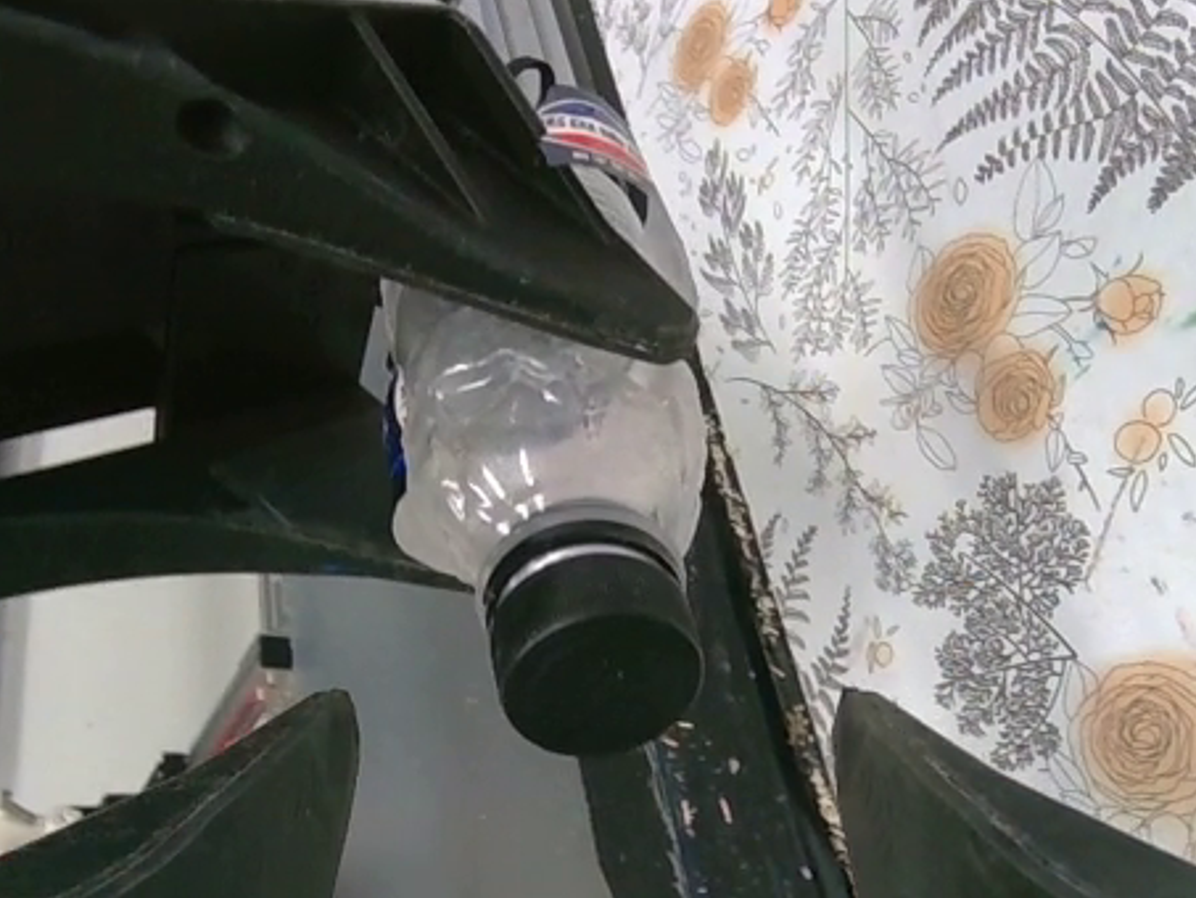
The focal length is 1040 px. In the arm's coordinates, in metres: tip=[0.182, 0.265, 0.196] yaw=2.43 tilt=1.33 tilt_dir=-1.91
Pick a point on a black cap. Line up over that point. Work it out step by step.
Black cap: pixel (590, 632)
Spot straight below the gripper: (596, 710)
Offset right in the image ≈ 0.010 m
Offset up in the image ≈ 0.008 m
Image right, in the arm's axes = (cos(yaw), sin(yaw)) = (cos(2.43), sin(2.43)) = (-0.757, 0.653)
Image up, in the arm's axes = (-sin(yaw), cos(yaw)) = (-0.653, -0.757)
Move = offset right × image right + offset up × image up = 0.010 × (-0.757, 0.653) + 0.008 × (-0.653, -0.757) = (-0.013, 0.000) m
Target = tip + move = (0.182, 0.265) + (-0.013, 0.000) = (0.169, 0.265) m
Distance to move = √((-0.013)² + 0.000²) = 0.013 m
Lined up before the move (within 0.02 m)? 0.013 < 0.02, so yes
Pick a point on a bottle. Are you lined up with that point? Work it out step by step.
Bottle: pixel (547, 452)
Spot straight below the gripper: (596, 710)
Offset right in the image ≈ -0.005 m
Offset up in the image ≈ 0.039 m
Image right, in the arm's axes = (cos(yaw), sin(yaw)) = (cos(2.43), sin(2.43)) = (-0.757, 0.653)
Image up, in the arm's axes = (-sin(yaw), cos(yaw)) = (-0.653, -0.757)
Move = offset right × image right + offset up × image up = -0.005 × (-0.757, 0.653) + 0.039 × (-0.653, -0.757) = (-0.022, -0.033) m
Target = tip + move = (0.182, 0.265) + (-0.022, -0.033) = (0.160, 0.232) m
Distance to move = √((-0.022)² + (-0.033)²) = 0.040 m
Lined up (within 0.02 m)? 0.040 ≥ 0.02, so no
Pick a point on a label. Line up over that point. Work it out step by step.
Label: pixel (584, 130)
Spot straight below the gripper: (596, 710)
Offset right in the image ≈ -0.013 m
Offset up in the image ≈ 0.107 m
Image right, in the arm's axes = (cos(yaw), sin(yaw)) = (cos(2.43), sin(2.43)) = (-0.757, 0.653)
Image up, in the arm's axes = (-sin(yaw), cos(yaw)) = (-0.653, -0.757)
Move = offset right × image right + offset up × image up = -0.013 × (-0.757, 0.653) + 0.107 × (-0.653, -0.757) = (-0.060, -0.089) m
Target = tip + move = (0.182, 0.265) + (-0.060, -0.089) = (0.122, 0.176) m
Distance to move = √((-0.060)² + (-0.089)²) = 0.107 m
Lined up before the move (within 0.02 m)? 0.107 ≥ 0.02, so no
